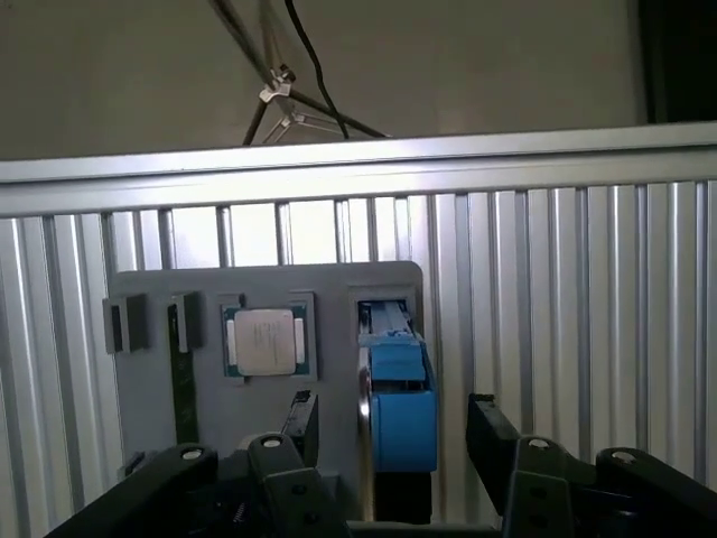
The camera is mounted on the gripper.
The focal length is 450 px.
The camera's distance to the glossy blue bracket seen at [401, 419] comes out to 14.3 cm.
distance from pixel [247, 370] to the glossy blue bracket seen at [401, 419] is roughly 15.9 cm
The camera sees pixel [247, 94] at a depth of 105.6 cm.
In this image, the depth of the small square chip seen at [267, 340] is roughly 27.6 cm.
The scene depth at pixel [199, 212] is 29.3 cm.
